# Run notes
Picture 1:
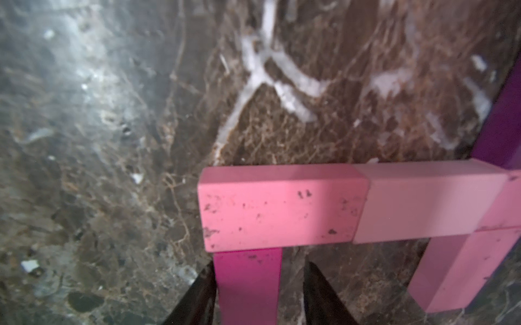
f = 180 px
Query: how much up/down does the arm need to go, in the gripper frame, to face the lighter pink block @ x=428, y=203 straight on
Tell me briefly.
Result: 1.7in up relative to the gripper axis.
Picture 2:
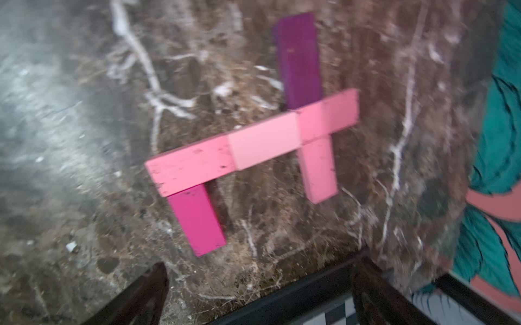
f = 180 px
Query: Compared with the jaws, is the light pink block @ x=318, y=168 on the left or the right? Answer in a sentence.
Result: The answer is right.
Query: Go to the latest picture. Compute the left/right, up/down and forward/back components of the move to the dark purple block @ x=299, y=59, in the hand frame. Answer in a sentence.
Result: That's 1.2in right, 3.7in up and 3.9in forward.
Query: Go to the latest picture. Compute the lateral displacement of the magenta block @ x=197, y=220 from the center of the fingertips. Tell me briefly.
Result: Estimate: 2.1in left.
